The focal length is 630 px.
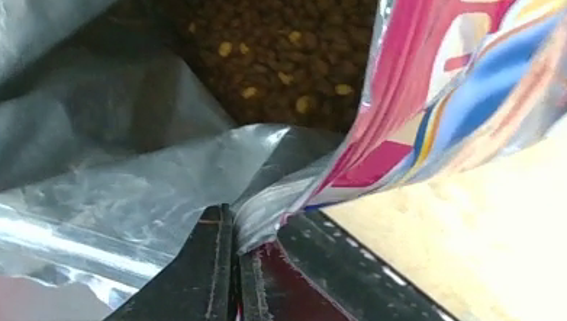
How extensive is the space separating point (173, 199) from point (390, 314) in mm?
326

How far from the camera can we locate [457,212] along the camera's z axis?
0.418 metres

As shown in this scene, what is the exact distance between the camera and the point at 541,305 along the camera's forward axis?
408 millimetres

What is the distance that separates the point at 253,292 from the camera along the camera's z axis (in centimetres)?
9.4

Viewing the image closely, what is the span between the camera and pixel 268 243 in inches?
4.56

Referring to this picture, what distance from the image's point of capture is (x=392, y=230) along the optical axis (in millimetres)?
443

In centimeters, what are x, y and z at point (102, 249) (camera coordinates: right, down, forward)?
(-4.5, 2.2, 15.4)

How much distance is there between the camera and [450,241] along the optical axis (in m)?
0.426

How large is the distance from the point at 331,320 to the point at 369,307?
0.393m

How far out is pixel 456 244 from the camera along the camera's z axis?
424mm

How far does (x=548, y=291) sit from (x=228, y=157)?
307mm

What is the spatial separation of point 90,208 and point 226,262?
0.232 ft

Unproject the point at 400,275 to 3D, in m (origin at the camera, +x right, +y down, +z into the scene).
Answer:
(0.081, 0.080, 0.448)

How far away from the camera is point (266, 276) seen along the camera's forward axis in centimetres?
9.9

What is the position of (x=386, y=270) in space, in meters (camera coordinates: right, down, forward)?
(0.071, 0.077, 0.450)

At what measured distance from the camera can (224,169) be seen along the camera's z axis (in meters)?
0.166
